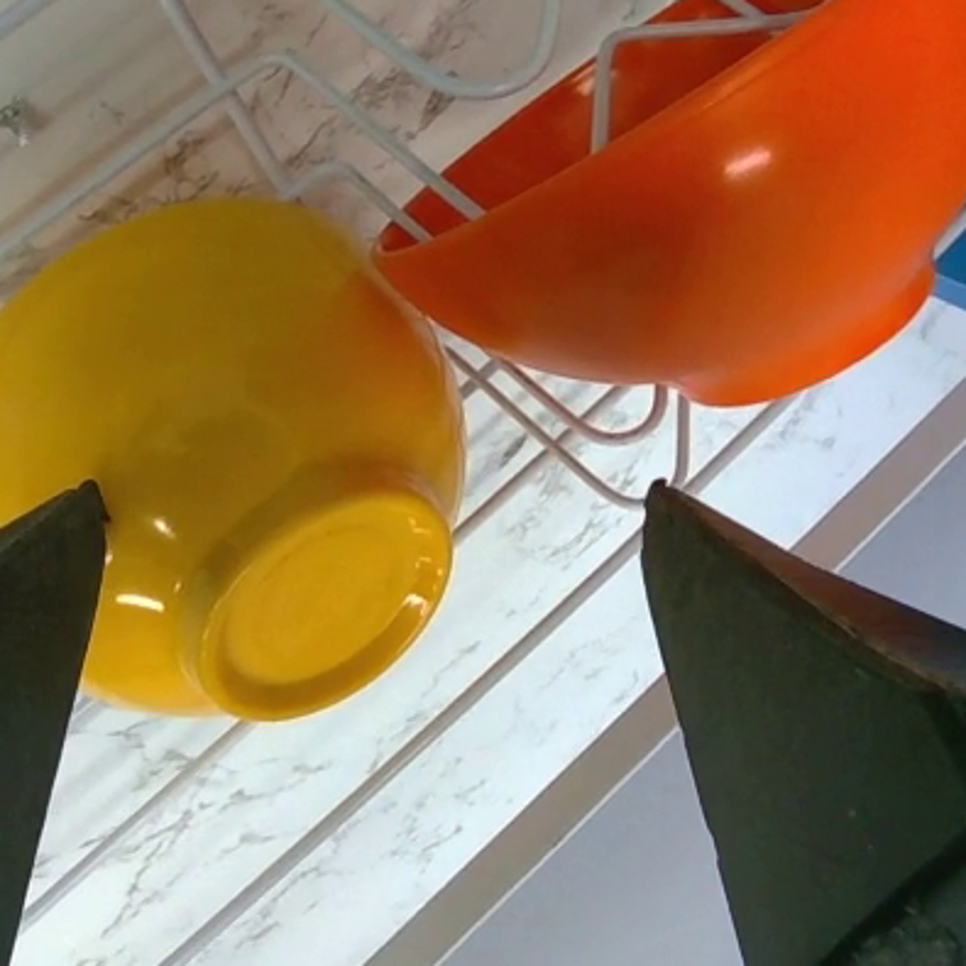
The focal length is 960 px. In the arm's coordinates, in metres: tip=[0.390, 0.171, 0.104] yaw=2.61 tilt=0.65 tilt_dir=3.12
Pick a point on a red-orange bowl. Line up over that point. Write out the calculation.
Red-orange bowl: at (742, 245)
Spot straight below the gripper: (324, 470)
Gap right in the image: about 0.041 m
Gap up in the image: about 0.045 m
Image right, in the arm's axes = (cos(yaw), sin(yaw)) = (cos(2.61), sin(2.61)) = (-0.862, 0.507)
Image up, in the arm's axes = (-sin(yaw), cos(yaw)) = (-0.507, -0.862)
Move = gap right * image right + gap up * image up = 0.041 * (-0.862, 0.507) + 0.045 * (-0.507, -0.862) = (-0.058, -0.018) m
Goal = tip + move = (0.390, 0.171) + (-0.058, -0.018) = (0.332, 0.153) m
Length of the move = sqrt((-0.058)^2 + (-0.018)^2) = 0.061 m
Already lined up (within 0.02 m)? 0.061 >= 0.02, so no
